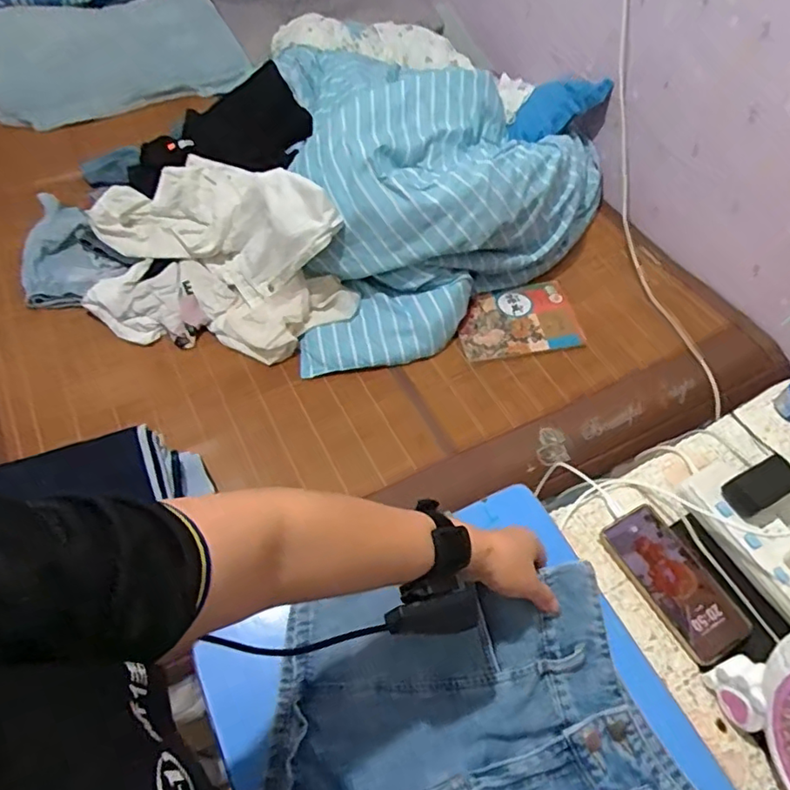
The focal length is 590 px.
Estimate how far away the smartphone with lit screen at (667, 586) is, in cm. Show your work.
Endpoints: (623, 515), (732, 652)
Actual span ≈ 18.9 cm
Span in the image = sqrt((732 - 623)^2 + (652 - 515)^2) = 175 px
Distance = focal length * actual span / span in the image = 590 * 18.9 / 175 = 63.7 cm
